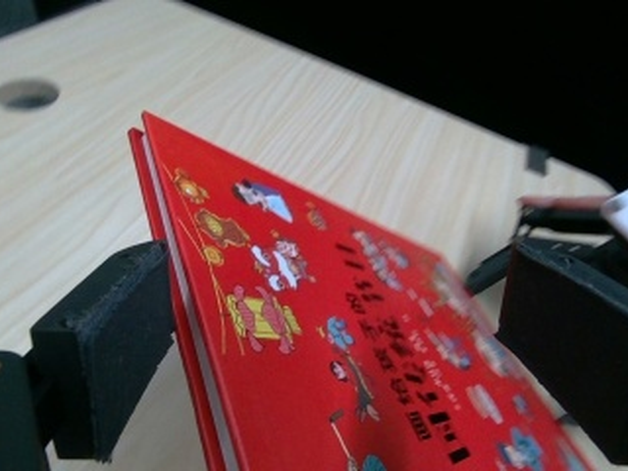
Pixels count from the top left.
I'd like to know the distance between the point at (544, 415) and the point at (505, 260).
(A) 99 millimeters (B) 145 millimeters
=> A
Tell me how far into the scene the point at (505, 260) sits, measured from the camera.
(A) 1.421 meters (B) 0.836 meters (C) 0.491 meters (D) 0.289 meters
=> D
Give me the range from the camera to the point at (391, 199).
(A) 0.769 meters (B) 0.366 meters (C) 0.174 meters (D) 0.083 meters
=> B
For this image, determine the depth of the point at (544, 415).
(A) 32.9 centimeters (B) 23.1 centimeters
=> B
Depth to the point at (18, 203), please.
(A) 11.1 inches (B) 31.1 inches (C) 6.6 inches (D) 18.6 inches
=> A
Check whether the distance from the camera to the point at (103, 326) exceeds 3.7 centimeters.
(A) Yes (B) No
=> A
